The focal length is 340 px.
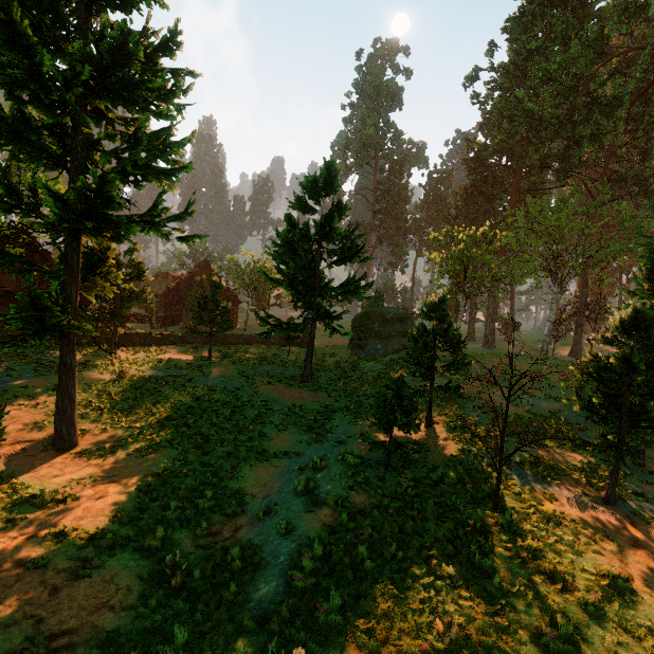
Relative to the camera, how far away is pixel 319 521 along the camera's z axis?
9509mm

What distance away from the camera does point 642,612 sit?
22.0 ft

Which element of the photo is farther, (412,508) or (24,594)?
(412,508)

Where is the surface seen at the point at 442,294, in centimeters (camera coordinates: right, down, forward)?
(508, -142, 1477)

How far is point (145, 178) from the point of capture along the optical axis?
12983mm

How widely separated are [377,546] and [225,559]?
3.76m

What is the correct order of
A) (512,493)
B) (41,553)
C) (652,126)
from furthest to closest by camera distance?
(652,126) → (512,493) → (41,553)

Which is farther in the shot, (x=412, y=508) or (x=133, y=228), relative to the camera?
(x=133, y=228)

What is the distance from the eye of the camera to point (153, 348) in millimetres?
26071

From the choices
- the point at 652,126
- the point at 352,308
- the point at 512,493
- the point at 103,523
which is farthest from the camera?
the point at 352,308

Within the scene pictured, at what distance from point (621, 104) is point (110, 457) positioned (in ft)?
124

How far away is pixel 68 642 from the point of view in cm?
638

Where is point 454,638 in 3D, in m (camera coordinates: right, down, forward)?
(2.24, 5.47, 5.98)

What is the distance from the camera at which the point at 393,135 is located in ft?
200

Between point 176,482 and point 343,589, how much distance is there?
24.9 ft

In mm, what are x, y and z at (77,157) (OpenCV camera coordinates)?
(-8549, -5836, 11653)

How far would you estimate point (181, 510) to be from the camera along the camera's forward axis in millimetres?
10664

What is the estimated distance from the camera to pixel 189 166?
1335cm

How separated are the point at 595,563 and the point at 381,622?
551cm

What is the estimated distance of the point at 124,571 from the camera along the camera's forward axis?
818 centimetres

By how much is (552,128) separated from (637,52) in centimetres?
1369

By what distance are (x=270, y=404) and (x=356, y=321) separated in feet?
56.2
